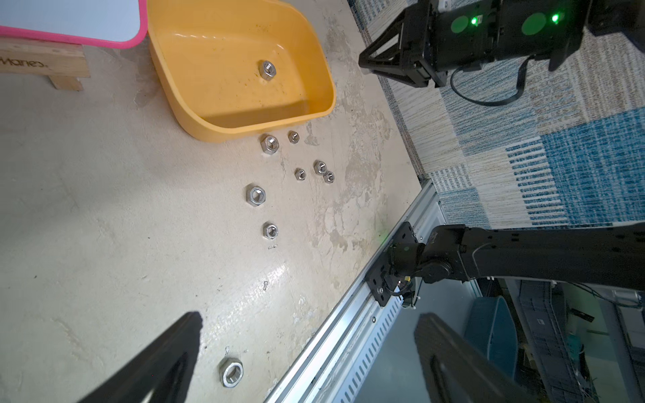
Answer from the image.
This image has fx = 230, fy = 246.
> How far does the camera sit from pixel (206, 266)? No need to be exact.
approx. 27 cm
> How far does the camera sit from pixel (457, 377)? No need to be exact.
approx. 8 cm
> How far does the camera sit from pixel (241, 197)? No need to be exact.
approx. 31 cm
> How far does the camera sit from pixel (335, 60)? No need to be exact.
approx. 49 cm
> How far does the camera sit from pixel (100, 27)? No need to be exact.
approx. 19 cm
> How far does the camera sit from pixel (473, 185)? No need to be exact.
approx. 61 cm
